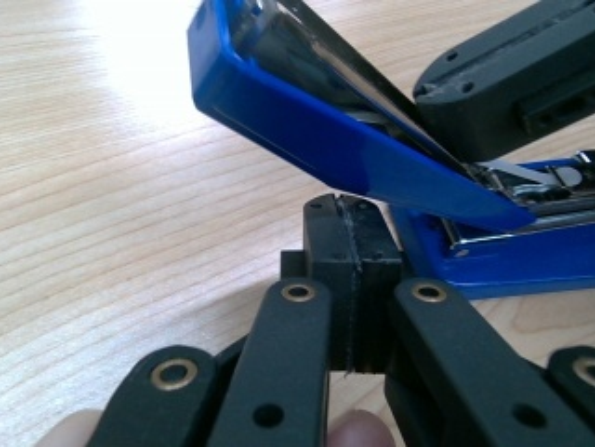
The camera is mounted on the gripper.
[request] What distance is the surface at x=116, y=287 from the camera at?
[reply] 0.126m
[request] What distance is the surface at x=43, y=54 from the camera at?
[reply] 0.183m
[request] What distance is the surface at x=354, y=406 from the camera at?
[reply] 0.115m
[request] What distance is the surface at x=23, y=382 from the camera at?
[reply] 0.107m
[request] What distance is the surface at x=116, y=23 from the camera at?
[reply] 0.204m
[request] What distance is the surface at x=413, y=382 from the camera at?
[reply] 0.060m
[request] Calculate the distance from the surface at x=116, y=23 to the surface at x=23, y=382.
[reply] 0.175m
